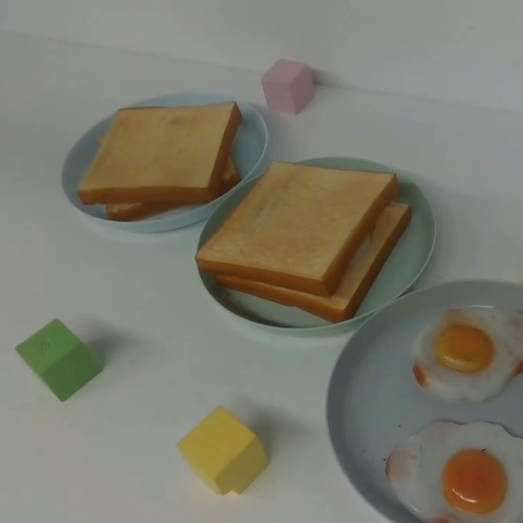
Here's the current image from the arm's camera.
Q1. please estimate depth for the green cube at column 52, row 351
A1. 18.3 in.

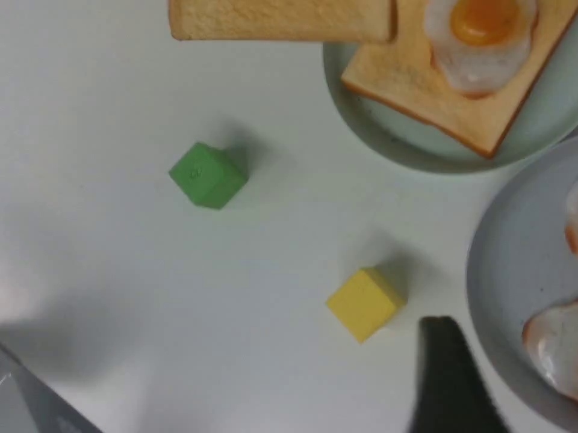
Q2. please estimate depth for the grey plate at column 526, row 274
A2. 13.6 in.

